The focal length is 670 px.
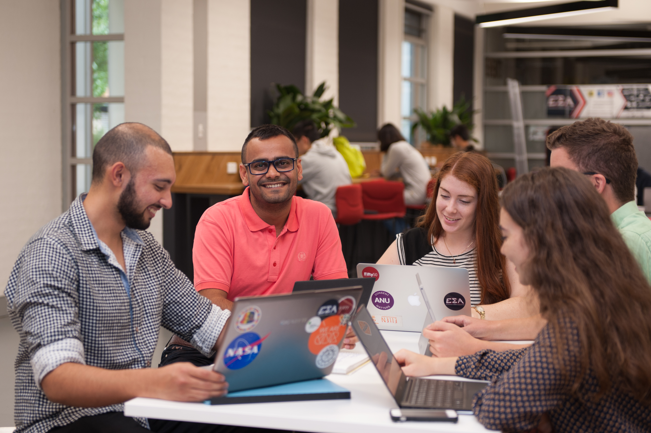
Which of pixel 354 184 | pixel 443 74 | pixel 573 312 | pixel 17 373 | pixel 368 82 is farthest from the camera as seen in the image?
pixel 443 74

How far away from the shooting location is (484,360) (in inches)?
66.1

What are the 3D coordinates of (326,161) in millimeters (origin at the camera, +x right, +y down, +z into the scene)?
(9, -473, 5782)

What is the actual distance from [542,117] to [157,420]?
38.3ft

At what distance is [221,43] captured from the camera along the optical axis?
617cm

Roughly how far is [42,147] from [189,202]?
1261mm

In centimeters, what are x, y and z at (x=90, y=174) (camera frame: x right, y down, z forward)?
(-205, -37, 585)

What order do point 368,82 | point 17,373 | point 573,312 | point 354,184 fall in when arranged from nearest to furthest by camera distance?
point 573,312 < point 17,373 < point 354,184 < point 368,82

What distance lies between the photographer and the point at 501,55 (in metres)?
12.7

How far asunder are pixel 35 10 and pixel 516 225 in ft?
16.4

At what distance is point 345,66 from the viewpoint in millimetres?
8487

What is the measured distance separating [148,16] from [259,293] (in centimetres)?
382

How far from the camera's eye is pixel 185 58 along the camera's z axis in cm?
578

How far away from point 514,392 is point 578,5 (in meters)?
6.67

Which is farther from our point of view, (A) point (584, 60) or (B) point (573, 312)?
(A) point (584, 60)

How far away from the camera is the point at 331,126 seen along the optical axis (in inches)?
316

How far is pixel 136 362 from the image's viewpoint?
1748mm

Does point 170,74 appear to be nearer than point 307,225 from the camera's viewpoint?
No

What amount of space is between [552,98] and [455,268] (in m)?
11.3

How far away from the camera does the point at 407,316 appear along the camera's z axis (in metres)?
2.09

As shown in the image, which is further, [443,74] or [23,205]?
[443,74]

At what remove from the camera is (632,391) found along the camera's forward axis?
4.49ft

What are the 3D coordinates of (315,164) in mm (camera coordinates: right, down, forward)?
(-88, -446, 5755)
